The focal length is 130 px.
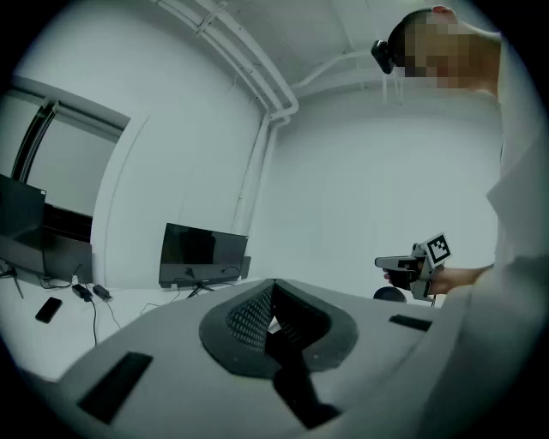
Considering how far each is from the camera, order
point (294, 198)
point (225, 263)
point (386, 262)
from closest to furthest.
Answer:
point (386, 262), point (225, 263), point (294, 198)

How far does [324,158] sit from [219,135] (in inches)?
43.98

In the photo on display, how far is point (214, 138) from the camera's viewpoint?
0.981 m

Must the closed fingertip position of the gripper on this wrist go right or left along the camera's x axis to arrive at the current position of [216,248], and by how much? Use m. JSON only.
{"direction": "left", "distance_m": 0.406}

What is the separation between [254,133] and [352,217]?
142.3cm

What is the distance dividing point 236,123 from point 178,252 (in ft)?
4.306

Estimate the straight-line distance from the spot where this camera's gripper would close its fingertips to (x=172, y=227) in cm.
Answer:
74.6

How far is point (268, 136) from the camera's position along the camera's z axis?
161.4 centimetres

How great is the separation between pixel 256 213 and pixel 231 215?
0.936 ft

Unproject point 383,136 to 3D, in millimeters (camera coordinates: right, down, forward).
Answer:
(1187, -886, 1036)

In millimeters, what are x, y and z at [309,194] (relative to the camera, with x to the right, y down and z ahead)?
(364, -245, 1332)

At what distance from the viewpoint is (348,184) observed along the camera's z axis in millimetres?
1149

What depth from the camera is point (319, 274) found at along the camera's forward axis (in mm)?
1108

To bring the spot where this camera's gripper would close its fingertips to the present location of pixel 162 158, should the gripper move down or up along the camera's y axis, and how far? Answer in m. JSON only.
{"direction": "up", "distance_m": 0.457}

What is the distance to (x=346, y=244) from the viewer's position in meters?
1.054

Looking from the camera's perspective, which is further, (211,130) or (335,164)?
(335,164)

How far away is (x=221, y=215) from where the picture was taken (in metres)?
1.125

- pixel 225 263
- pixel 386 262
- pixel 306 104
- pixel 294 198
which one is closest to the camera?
pixel 386 262

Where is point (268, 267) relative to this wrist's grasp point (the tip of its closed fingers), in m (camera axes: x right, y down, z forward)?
(-0.082, 0.502, 1.275)

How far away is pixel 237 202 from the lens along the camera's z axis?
126.9 centimetres

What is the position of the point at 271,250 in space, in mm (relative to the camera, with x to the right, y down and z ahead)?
(-36, 371, 1402)

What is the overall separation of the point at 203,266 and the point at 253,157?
116.2cm

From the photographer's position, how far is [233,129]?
3.747 ft

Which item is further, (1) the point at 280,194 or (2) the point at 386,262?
(1) the point at 280,194

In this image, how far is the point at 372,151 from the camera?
1.077 m

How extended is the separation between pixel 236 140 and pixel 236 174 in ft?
1.204

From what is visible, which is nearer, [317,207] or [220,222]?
[220,222]
